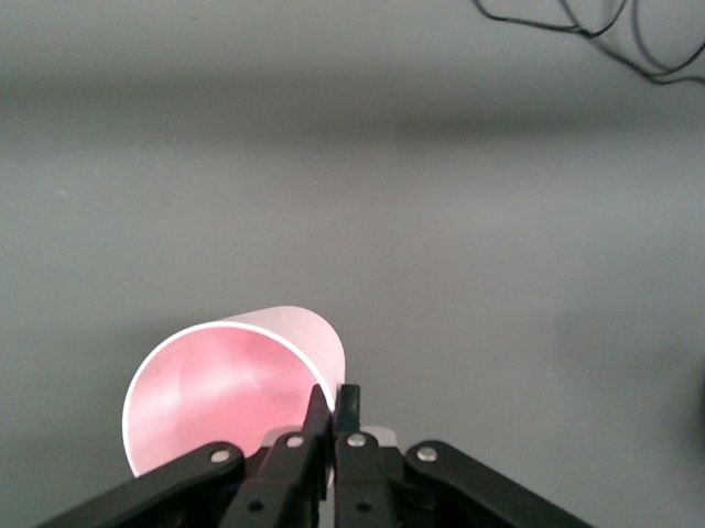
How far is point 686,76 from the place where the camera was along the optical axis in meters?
0.516

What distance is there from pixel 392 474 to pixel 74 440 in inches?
26.21

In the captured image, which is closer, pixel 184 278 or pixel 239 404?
pixel 239 404

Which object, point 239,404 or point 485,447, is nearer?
point 239,404

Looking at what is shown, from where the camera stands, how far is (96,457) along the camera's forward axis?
1.968 ft

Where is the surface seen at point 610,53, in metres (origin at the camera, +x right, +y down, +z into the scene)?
(0.313, -0.260, 0.517)

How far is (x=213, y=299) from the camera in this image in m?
0.569

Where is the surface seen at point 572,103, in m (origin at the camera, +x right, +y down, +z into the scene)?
(0.269, -0.201, 0.524)

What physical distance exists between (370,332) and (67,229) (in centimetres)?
43.0

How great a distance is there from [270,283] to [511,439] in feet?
1.269

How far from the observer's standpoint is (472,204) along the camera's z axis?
0.542 meters

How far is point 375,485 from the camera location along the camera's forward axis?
3.72 inches

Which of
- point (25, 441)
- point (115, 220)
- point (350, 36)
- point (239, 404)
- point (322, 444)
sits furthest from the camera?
point (25, 441)

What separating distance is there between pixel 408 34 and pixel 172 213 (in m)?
0.378

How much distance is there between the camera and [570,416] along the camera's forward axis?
22.28 inches

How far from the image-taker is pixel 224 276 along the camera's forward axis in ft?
1.855

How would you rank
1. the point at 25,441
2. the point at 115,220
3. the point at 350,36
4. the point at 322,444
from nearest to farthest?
the point at 322,444 → the point at 350,36 → the point at 115,220 → the point at 25,441

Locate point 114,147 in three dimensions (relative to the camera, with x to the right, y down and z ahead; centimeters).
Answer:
(-31.6, -15.5, 55.4)

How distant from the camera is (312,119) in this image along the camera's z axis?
1.770ft

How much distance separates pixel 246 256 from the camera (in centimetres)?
56.1

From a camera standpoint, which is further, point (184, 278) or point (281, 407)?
point (184, 278)

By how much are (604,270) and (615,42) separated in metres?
0.280

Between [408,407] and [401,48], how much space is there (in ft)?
1.521
